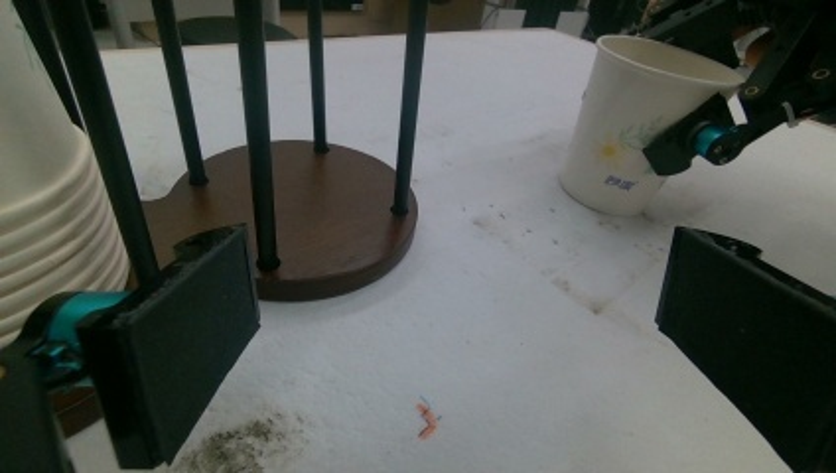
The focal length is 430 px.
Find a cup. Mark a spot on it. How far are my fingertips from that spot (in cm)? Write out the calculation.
Where the fingertips would meet: pixel (454, 264), depth ≈ 11.4 cm
Cup: pixel (653, 81), depth ≈ 19.4 cm
Forward = object depth - fingertip depth = 19.4 - 11.4 = 8.0 cm
Right of the fingertips ≈ 9.8 cm
Down from the fingertips ≈ -7.8 cm
Distance = √(forward² + right² + down²) = √(8.0² + 9.8² + (-7.8)²) = 14.9 cm
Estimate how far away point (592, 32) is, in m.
3.39
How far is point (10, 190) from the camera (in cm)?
9.3
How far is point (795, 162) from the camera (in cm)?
36.3
